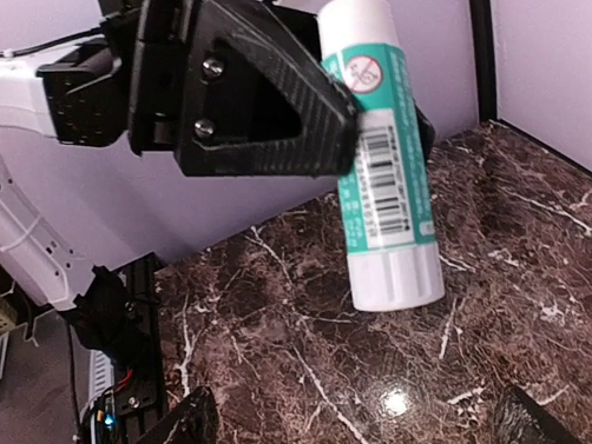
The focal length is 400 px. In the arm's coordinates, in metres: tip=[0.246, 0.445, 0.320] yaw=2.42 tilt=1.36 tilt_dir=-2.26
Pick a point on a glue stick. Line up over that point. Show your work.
Glue stick: pixel (385, 200)
Spot straight below the gripper: below the picture
Gap right in the picture ≈ 0.014 m
Gap up in the picture ≈ 0.031 m
Picture right, in the arm's axes = (cos(yaw), sin(yaw)) = (cos(2.42), sin(2.42)) = (-0.751, 0.661)
Picture up, in the arm's axes = (-sin(yaw), cos(yaw)) = (-0.661, -0.751)
Move = gap right × picture right + gap up × picture up = 0.014 × (-0.751, 0.661) + 0.031 × (-0.661, -0.751) = (-0.031, -0.014) m
Target = tip + move = (0.246, 0.445) + (-0.031, -0.014) = (0.215, 0.431) m
Length of the move = √((-0.031)² + (-0.014)²) = 0.034 m
Lined up already (within 0.02 m)? 0.034 ≥ 0.02, so no
